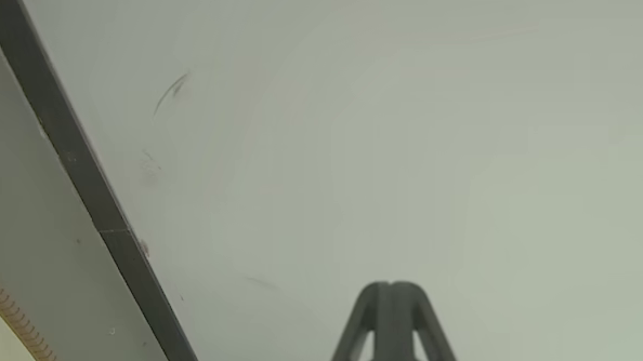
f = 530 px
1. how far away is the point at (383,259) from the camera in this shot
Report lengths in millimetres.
634 millimetres
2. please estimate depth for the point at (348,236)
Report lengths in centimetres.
63.1 centimetres
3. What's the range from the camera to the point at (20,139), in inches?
24.1 inches
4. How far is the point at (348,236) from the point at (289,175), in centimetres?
9.9 centimetres
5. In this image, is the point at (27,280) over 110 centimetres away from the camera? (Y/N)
N
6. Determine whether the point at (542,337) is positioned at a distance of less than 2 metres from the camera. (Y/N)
Y
